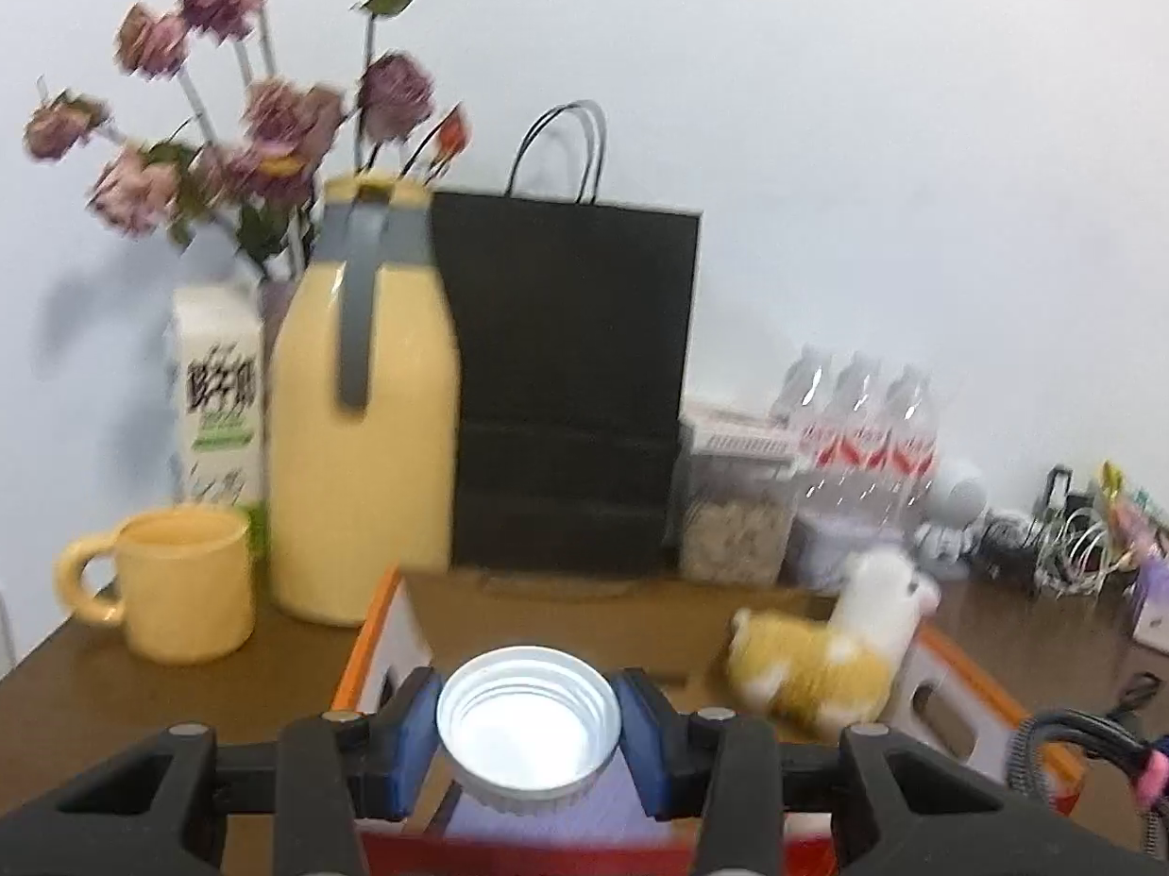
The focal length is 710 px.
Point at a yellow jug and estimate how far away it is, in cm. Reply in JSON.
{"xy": [364, 377], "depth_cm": 42.1}
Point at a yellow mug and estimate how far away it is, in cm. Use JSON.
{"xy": [181, 560], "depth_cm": 39.3}
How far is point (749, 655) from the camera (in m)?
0.40
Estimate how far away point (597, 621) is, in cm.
43.3
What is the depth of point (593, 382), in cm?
59.4
